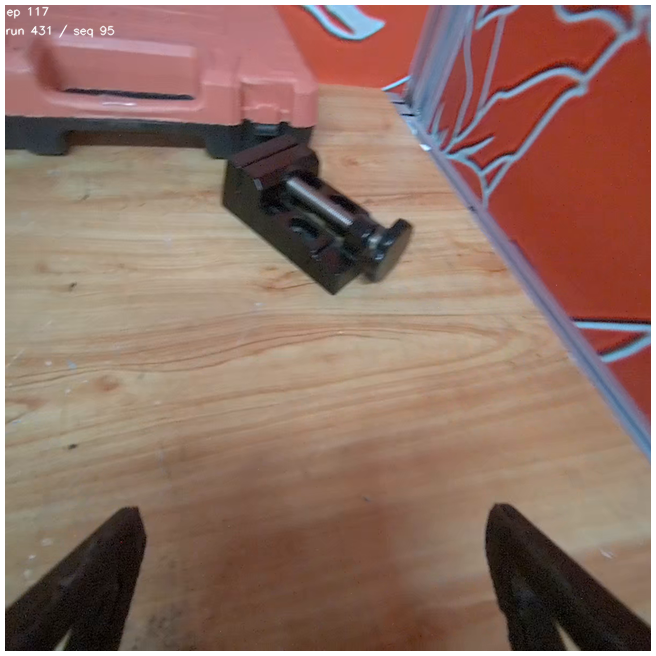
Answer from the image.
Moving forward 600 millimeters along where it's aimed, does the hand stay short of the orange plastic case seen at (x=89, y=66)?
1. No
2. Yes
1
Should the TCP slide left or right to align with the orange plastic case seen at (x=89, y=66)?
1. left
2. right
1
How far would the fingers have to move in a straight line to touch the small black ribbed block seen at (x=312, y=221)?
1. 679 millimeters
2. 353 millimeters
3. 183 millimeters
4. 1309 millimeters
3
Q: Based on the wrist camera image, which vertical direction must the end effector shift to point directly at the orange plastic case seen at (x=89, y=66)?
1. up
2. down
1
